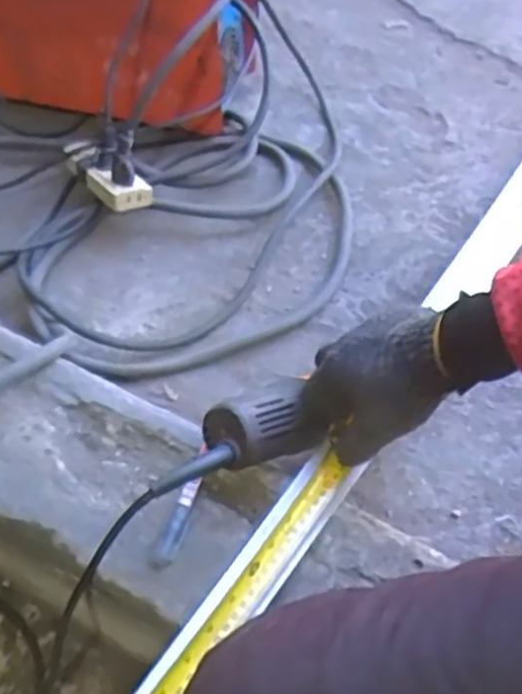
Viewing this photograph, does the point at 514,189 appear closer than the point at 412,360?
No

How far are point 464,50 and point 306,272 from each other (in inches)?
18.81

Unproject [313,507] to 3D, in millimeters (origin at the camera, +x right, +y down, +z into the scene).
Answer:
(39, 119, 567)

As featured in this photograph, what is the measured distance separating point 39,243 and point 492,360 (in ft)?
1.721

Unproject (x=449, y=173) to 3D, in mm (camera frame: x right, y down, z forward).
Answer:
(233, -214, 954)

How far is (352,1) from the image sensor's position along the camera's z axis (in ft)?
3.853

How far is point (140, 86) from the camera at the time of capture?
93.5 cm

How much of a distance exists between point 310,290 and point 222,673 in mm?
495

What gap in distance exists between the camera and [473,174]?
37.52 inches

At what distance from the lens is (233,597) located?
20.13 inches

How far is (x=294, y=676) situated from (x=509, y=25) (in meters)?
1.038

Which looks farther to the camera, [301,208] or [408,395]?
[301,208]

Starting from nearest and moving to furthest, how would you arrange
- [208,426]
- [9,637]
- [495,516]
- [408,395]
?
1. [408,395]
2. [208,426]
3. [495,516]
4. [9,637]

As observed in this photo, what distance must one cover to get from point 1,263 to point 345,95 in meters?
0.503

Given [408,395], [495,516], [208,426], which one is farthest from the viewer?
[495,516]

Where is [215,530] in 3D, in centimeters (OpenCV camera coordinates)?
(-3.4, 13.7, 57.0)

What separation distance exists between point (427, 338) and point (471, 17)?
800 mm

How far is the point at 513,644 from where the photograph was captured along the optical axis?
388 millimetres

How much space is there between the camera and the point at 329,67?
1.067m

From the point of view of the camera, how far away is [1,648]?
2.844 feet

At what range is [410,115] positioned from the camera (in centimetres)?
102.2

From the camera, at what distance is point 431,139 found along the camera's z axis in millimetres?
993

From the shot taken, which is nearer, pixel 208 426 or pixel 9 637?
pixel 208 426
